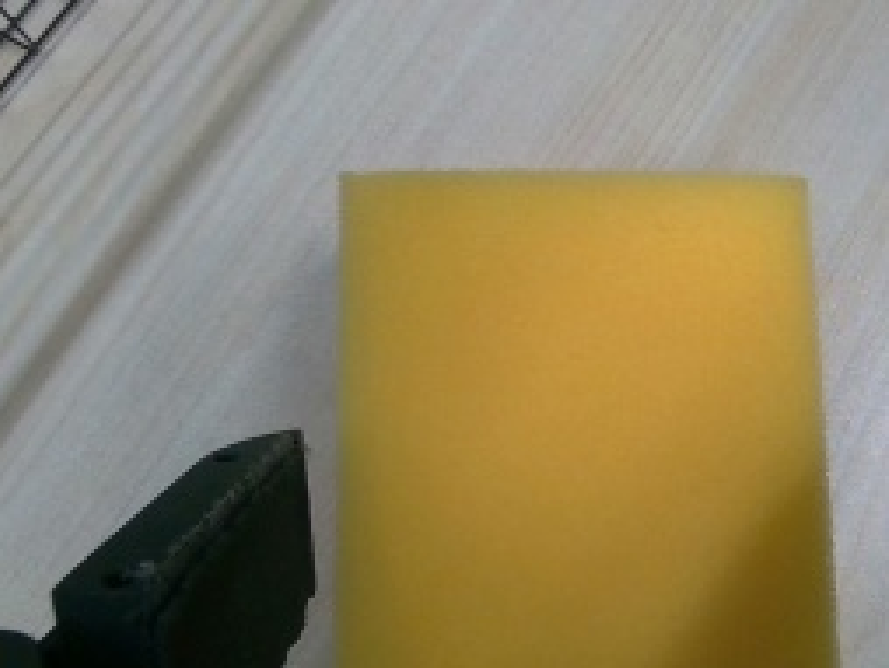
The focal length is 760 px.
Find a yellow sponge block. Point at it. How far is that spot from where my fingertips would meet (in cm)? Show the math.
Where the fingertips would meet: pixel (611, 470), depth: about 11.4 cm
Yellow sponge block: pixel (589, 655), depth: about 9.8 cm
Forward = object depth - fingertip depth = 9.8 - 11.4 = -1.6 cm
Right of the fingertips: about -0.4 cm
Down from the fingertips: about 2.3 cm
Straight-line distance = sqrt(forward^2 + right^2 + down^2) = sqrt((-1.6)^2 + (-0.4)^2 + 2.3^2) = 2.8 cm
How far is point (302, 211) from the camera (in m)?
0.139
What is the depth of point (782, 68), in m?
0.151
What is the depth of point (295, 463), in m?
0.088
